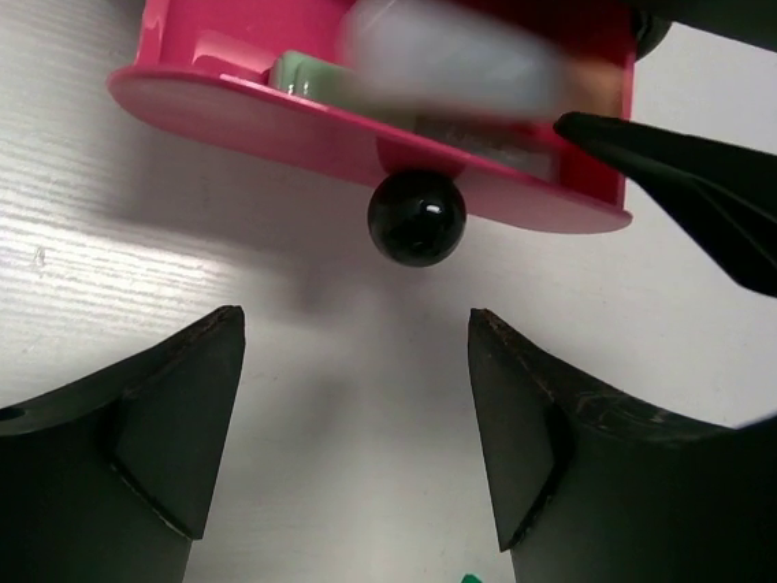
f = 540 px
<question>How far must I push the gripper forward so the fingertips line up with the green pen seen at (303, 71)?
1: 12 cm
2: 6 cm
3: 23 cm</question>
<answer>2</answer>
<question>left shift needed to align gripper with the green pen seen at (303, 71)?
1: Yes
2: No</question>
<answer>1</answer>
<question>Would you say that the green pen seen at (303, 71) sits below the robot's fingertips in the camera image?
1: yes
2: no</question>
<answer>2</answer>
